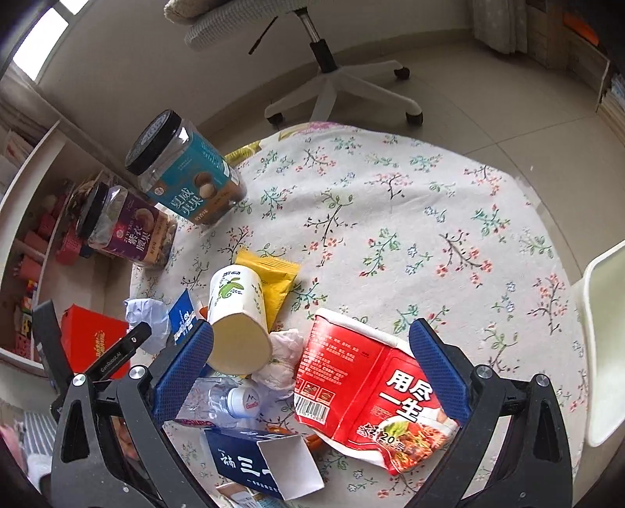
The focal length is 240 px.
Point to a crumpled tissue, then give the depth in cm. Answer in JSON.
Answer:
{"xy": [281, 364], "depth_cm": 19.0}

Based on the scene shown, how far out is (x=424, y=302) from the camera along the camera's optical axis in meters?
0.19

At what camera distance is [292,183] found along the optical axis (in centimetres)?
29.0

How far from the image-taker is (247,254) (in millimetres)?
257

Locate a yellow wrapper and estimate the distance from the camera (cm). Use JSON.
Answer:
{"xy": [275, 281], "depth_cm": 23.6}

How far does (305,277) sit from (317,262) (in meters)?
0.02

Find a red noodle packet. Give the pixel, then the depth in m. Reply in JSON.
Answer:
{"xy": [367, 395], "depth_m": 0.146}

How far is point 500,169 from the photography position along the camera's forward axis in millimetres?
446

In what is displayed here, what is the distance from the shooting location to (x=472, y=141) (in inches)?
19.72

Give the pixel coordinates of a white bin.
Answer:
[602, 352]

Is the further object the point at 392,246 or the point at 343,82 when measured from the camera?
the point at 343,82

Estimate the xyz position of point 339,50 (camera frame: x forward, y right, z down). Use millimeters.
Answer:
(797, 121, -933)

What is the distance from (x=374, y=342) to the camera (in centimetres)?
16.2

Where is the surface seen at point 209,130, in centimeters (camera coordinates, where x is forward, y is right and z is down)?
(101.1, -51.4, -62.4)

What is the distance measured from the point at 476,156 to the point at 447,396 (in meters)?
0.64

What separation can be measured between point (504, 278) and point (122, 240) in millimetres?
461

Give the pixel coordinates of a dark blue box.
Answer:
(258, 465)

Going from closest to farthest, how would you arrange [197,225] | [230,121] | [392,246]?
[392,246], [197,225], [230,121]

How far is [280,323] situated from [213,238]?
0.16 m

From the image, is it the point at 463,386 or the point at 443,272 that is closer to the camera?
the point at 463,386

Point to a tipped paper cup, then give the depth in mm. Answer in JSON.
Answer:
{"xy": [236, 317], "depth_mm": 155}

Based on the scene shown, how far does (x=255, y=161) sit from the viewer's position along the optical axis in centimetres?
34.0

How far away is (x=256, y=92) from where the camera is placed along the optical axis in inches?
35.98
